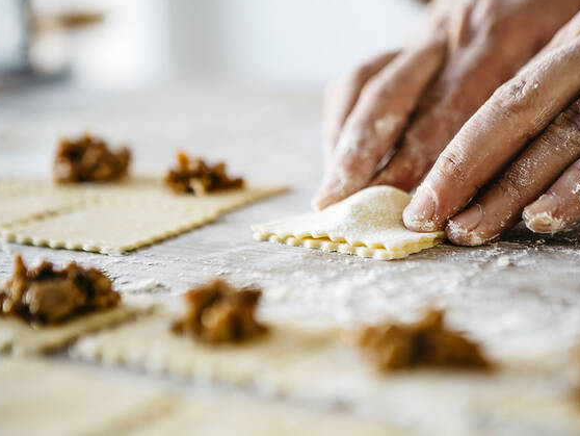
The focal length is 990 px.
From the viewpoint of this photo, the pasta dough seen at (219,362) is 254mm away.
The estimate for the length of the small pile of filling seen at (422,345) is 33mm.
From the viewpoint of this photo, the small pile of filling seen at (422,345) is 250mm away.
